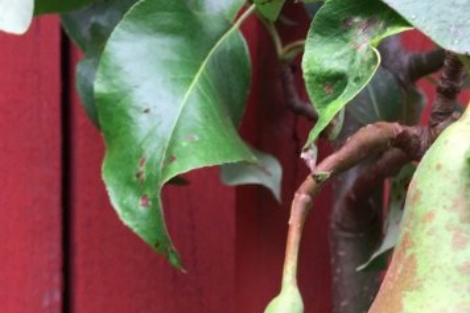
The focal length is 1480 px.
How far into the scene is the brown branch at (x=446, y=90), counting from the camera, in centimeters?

46.0 cm.

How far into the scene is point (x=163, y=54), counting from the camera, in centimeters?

49.7 cm.

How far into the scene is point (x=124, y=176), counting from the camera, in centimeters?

47.9 cm.

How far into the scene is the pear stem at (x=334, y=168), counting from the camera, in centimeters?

45.6 cm.

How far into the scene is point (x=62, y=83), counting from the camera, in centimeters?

60.6 cm.

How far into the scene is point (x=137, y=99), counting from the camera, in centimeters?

48.5 cm.

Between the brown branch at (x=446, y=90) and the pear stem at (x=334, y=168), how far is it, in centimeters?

4.3 cm.

